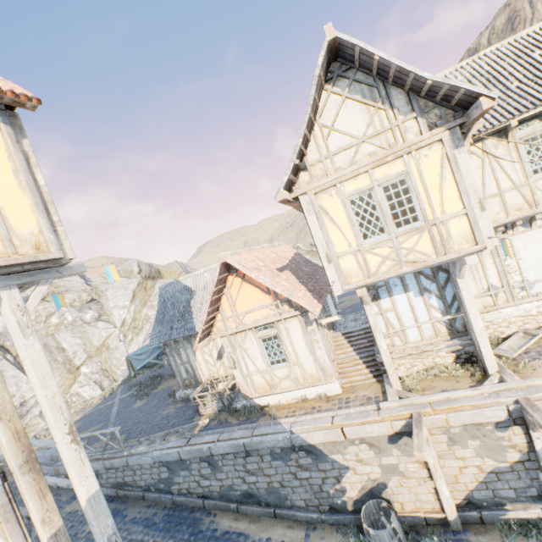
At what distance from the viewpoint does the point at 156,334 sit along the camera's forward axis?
15180mm

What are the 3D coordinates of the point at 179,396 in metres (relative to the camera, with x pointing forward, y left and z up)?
(15.12, 5.08, -7.02)

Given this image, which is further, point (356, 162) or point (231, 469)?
point (231, 469)

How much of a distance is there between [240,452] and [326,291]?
691 centimetres

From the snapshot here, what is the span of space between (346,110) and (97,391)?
118ft

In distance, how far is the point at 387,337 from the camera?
9.64 m

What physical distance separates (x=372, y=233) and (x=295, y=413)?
697cm

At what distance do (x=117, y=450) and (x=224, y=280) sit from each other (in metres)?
8.85

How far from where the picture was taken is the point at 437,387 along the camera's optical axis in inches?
335

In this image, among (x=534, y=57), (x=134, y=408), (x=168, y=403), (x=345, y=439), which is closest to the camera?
(x=345, y=439)

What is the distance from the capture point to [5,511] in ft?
13.1

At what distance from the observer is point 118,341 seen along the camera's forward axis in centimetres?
3259

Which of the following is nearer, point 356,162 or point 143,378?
point 356,162

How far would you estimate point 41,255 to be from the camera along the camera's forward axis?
478cm

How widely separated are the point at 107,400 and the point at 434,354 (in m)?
22.1

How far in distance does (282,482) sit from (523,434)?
7197mm

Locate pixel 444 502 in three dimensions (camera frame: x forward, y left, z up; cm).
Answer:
(755, -483, -646)

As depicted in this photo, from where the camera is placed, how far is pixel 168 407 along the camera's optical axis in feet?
48.2

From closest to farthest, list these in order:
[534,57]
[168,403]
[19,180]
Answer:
[19,180], [534,57], [168,403]

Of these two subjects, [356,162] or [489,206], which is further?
[489,206]

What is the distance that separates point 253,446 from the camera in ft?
30.4

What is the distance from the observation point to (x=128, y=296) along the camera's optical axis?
3575cm

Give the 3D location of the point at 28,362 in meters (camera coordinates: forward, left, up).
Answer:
(4.57, 4.09, -1.54)
